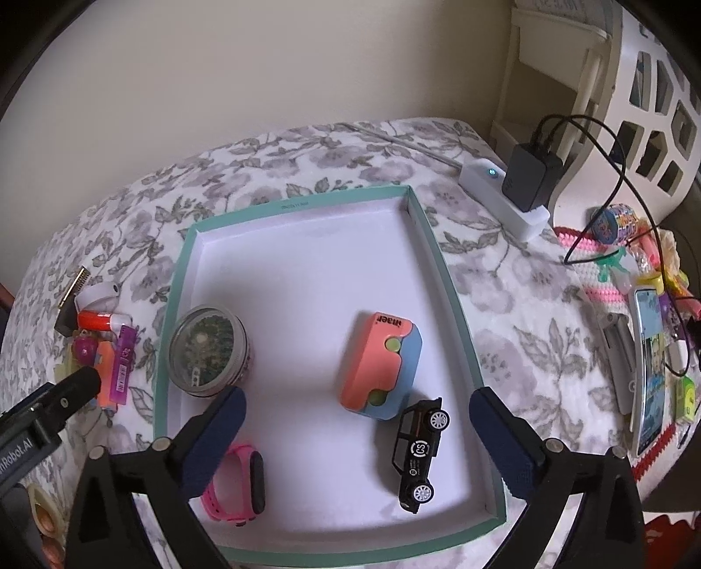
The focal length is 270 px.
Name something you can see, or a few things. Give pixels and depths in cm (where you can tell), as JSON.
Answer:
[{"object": "black toy car", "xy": [419, 455], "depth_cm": 13.4}, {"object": "pink watch band", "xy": [239, 486]}, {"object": "tray", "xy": [432, 258], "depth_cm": 22.0}, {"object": "round tin", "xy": [208, 350], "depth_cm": 17.3}, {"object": "orange-and-blue case", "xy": [379, 366], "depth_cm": 17.0}]

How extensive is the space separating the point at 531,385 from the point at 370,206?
0.22 metres

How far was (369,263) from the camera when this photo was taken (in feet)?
0.77

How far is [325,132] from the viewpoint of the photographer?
0.37 metres

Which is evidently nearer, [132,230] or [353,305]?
[353,305]

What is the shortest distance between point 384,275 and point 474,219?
0.13 metres

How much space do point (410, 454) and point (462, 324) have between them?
93 mm

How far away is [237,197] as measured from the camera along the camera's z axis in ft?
0.98

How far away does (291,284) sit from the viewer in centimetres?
22.9

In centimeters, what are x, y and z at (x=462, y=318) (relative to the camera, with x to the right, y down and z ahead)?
(7.5, 0.7, 17.7)

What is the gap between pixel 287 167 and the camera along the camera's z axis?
1.056 feet

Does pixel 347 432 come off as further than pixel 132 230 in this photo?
No

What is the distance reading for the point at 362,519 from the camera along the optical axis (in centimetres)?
14.0

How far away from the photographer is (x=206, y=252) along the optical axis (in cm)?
25.4

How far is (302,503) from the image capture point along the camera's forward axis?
0.15 m

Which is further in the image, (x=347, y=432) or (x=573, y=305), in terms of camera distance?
(x=573, y=305)

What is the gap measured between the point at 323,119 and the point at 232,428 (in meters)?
0.49

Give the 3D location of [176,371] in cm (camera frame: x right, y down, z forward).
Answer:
(-13.0, 4.6, 16.2)
